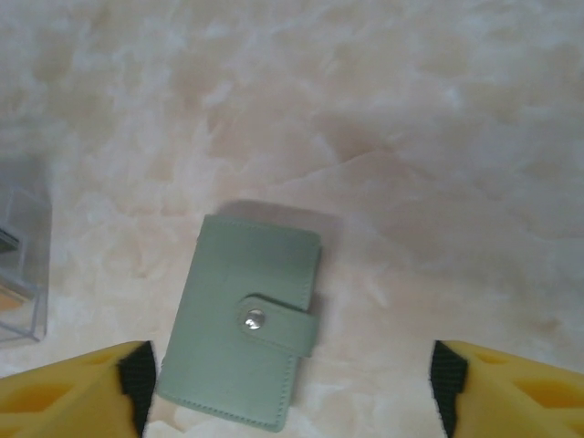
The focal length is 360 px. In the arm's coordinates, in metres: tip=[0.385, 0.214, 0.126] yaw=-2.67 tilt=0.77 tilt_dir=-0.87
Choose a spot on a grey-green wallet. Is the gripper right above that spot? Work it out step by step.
Grey-green wallet: pixel (244, 328)
Where the gripper would land: (337, 343)
Offset right in the picture: about -0.047 m
Offset up in the picture: about 0.008 m
Picture right, in the arm's axes = (cos(yaw), sin(yaw)) = (cos(-2.67), sin(-2.67)) = (-0.891, -0.454)
Picture up, in the arm's axes = (-sin(yaw), cos(yaw)) = (0.454, -0.891)
Move = offset right * picture right + offset up * picture up = -0.047 * (-0.891, -0.454) + 0.008 * (0.454, -0.891) = (0.046, 0.014) m
New position = tip + move = (0.385, 0.214) + (0.046, 0.014) = (0.431, 0.228) m
Distance to move = sqrt(0.046^2 + 0.014^2) = 0.048 m
Lined up (within 0.02 m)? 0.048 >= 0.02, so no
